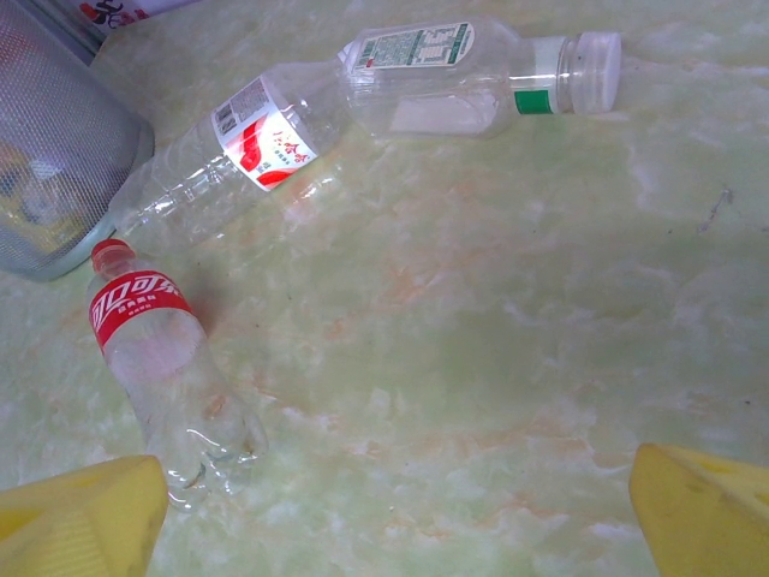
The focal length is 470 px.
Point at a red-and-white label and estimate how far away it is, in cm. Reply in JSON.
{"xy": [262, 144], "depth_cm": 32.7}
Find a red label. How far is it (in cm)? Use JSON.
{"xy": [135, 293], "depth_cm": 30.7}
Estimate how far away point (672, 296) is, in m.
0.219
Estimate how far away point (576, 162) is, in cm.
26.8
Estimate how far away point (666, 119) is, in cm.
25.5
